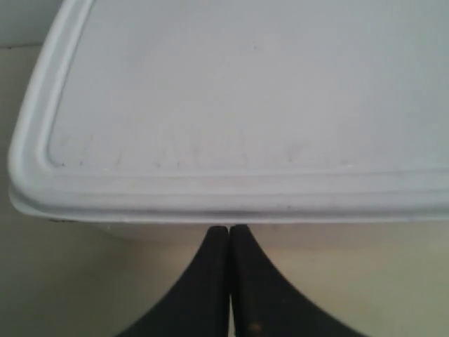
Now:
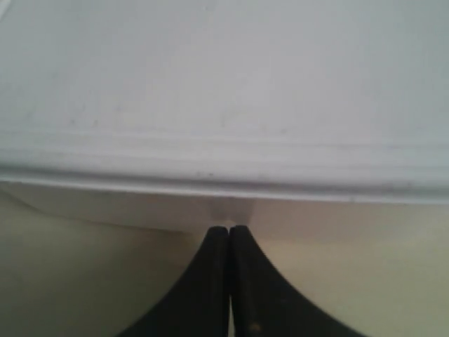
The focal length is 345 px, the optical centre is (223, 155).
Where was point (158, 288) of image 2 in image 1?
hidden
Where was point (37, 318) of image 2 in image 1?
[116, 301]
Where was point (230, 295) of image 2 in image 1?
on the gripper
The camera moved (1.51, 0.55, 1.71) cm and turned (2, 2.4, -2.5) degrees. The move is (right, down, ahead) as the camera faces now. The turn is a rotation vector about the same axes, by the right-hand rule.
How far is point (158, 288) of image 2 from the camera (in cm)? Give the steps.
Same point in image 1: hidden, so can't triangulate
Depth by eye: about 13.9 cm
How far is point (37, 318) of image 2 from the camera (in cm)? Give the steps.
Same point in image 1: (116, 301)
Lens distortion: small
With the camera's turn undone = (116, 301) rotated by (-2, -2.4, 2.5) degrees = (91, 312)
Parallax in x = 91 - 37 = 54 px
Pixels from centre = 91 - 223 = -132 px
Depth = (focal length * move right - pixels from centre * move ahead) / parallax = (345 * 1.51 - (-132) * 1.71) / 54 = (520.95 - (-225.72)) / 54 = 746.67 / 54 = 13.8 cm
